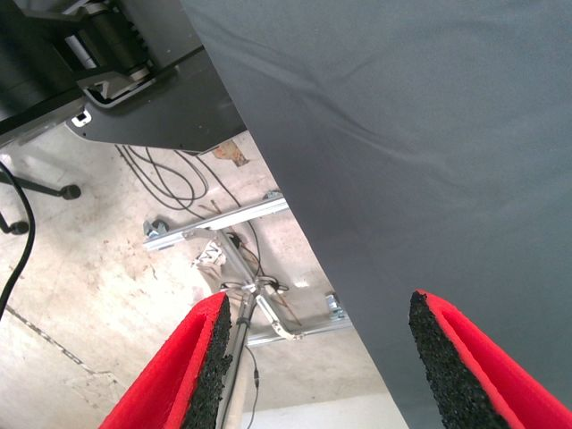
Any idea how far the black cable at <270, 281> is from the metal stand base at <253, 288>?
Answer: Roughly 12.4 centimeters in a straight line.
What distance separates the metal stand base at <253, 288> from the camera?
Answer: Depth: 151.3 centimeters.
